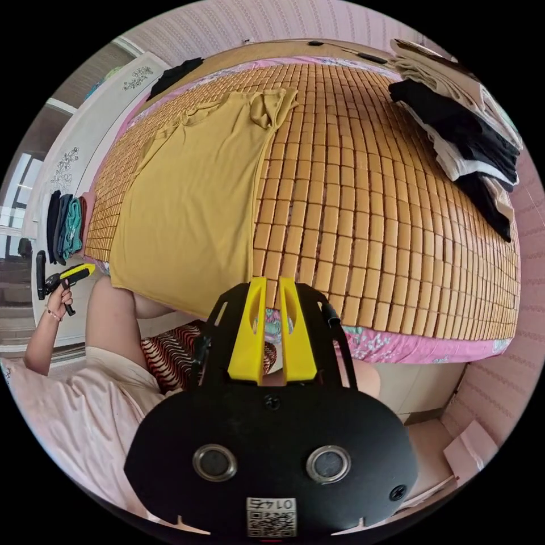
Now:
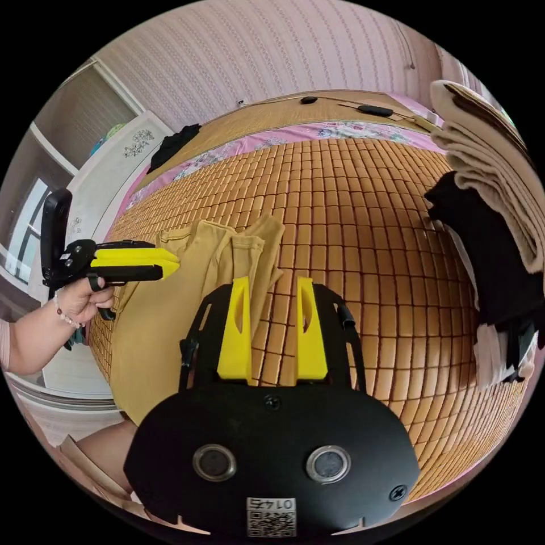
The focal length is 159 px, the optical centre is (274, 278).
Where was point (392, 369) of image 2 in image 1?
[375, 145]
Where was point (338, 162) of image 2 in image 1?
[334, 75]
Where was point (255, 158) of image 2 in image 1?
[270, 70]
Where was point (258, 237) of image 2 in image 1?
[279, 96]
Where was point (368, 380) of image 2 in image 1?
[361, 146]
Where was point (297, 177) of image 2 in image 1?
[305, 78]
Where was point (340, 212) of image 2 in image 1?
[333, 91]
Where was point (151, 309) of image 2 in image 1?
[179, 150]
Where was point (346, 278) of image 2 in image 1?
[338, 110]
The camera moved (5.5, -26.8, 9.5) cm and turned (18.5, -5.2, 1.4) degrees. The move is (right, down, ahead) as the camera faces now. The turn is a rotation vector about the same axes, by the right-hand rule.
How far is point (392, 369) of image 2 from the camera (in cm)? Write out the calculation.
Same point in image 1: (375, 145)
Lens distortion: too large to triangulate
Depth by eye ~ 13.3 cm
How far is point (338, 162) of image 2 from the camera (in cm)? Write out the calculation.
Same point in image 1: (334, 75)
Lens distortion: too large to triangulate
Depth by eye ~ 26.2 cm
